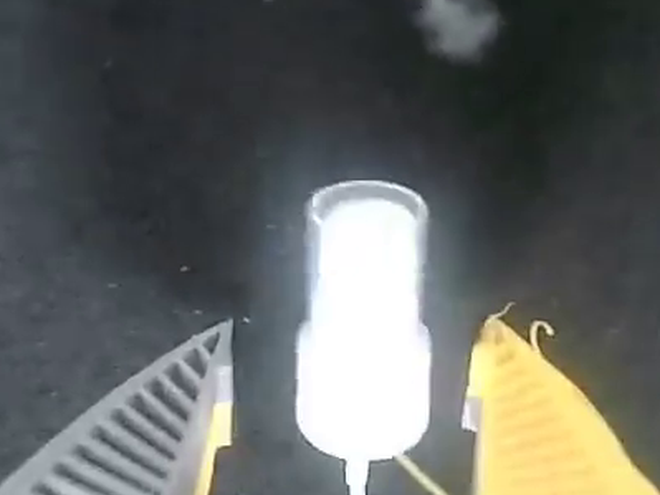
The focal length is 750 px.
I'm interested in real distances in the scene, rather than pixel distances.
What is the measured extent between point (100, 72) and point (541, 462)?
0.078 metres

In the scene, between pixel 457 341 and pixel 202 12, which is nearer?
pixel 202 12

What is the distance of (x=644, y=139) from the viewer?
12.6cm

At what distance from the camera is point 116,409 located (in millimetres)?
103

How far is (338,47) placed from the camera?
104mm

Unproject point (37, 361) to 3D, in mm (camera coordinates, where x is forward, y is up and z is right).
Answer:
(123, -19, -48)

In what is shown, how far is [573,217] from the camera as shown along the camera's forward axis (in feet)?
0.434

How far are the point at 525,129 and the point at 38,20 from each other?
2.86 inches

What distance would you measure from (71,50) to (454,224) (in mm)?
66

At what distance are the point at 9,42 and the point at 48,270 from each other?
3.6 cm

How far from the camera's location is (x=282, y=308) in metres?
0.129

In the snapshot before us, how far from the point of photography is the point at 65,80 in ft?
0.325

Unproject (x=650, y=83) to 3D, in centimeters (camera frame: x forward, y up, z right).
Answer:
(12.0, 2.6, 5.1)

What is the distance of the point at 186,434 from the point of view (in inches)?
3.95

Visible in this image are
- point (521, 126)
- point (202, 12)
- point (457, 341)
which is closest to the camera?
point (202, 12)

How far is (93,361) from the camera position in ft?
0.414

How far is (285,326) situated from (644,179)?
67 millimetres

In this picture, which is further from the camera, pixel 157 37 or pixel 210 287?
pixel 210 287

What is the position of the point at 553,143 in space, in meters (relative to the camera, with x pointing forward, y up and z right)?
(0.122, 0.017, 0.036)

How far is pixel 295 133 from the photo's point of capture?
111 millimetres

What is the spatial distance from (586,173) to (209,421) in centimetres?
7.4

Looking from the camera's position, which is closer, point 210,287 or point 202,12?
point 202,12

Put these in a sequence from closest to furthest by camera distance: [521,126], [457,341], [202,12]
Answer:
[202,12] < [521,126] < [457,341]
